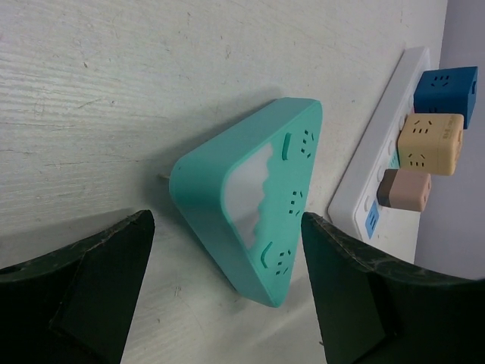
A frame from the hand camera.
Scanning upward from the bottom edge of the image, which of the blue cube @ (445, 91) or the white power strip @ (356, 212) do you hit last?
the blue cube
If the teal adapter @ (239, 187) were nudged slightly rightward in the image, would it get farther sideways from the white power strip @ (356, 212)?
no
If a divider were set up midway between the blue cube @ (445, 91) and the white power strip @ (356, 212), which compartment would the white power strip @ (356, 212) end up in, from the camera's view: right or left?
left
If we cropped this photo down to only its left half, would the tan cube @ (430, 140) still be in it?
no
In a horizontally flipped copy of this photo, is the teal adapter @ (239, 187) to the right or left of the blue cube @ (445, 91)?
right
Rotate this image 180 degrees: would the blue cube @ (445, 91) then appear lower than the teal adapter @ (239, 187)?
yes
